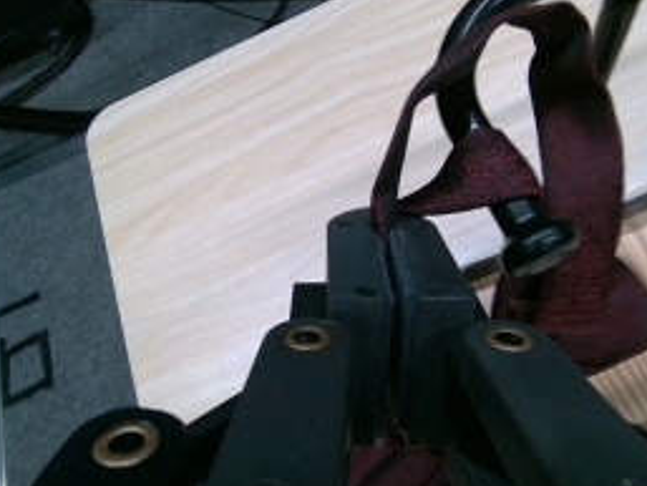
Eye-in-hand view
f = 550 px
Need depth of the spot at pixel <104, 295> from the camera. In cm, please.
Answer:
That's 110.7 cm.
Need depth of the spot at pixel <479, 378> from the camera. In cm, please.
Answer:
That's 7.1 cm.
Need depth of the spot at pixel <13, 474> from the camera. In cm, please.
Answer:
That's 100.4 cm.
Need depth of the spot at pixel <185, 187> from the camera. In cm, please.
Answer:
That's 35.1 cm.
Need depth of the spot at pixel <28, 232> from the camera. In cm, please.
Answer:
That's 123.0 cm.
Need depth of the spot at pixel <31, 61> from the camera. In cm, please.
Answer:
That's 145.2 cm.
